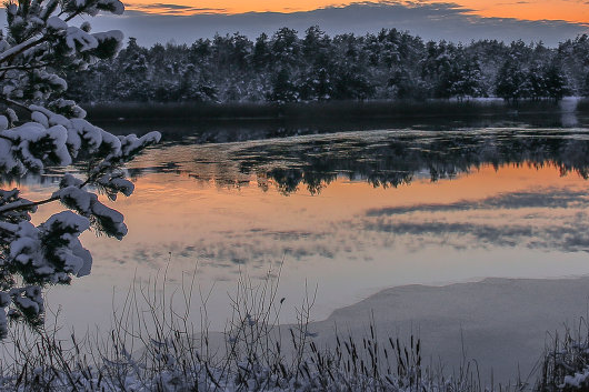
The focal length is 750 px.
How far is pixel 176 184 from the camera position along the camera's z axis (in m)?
22.2

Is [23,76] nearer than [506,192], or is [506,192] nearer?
[23,76]

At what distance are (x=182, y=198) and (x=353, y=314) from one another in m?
10.6

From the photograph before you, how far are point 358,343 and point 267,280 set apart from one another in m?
2.95

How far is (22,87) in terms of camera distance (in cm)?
429

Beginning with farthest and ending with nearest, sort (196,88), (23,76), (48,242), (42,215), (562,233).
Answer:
(196,88) → (42,215) → (562,233) → (23,76) → (48,242)

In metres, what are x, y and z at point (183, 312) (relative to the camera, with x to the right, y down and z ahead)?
(-1.39, 1.44, 9.83)

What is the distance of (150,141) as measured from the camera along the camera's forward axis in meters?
4.14

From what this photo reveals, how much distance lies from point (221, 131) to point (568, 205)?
1267 inches

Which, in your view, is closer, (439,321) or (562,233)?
(439,321)

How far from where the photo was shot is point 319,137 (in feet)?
132

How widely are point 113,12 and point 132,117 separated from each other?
61780 millimetres

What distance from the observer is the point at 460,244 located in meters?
13.7

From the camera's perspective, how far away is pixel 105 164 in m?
3.93

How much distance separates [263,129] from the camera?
49.0m

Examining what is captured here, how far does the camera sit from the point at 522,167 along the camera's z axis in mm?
25497

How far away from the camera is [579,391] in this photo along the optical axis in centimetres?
704

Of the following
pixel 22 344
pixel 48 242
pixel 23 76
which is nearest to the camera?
pixel 48 242

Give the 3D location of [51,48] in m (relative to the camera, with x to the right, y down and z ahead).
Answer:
(-1.22, -0.75, 3.78)

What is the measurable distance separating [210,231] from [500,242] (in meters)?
5.59

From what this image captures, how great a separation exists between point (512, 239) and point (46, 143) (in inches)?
465

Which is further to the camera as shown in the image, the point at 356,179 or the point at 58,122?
the point at 356,179

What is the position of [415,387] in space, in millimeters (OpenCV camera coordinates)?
(923, 1433, 5927)
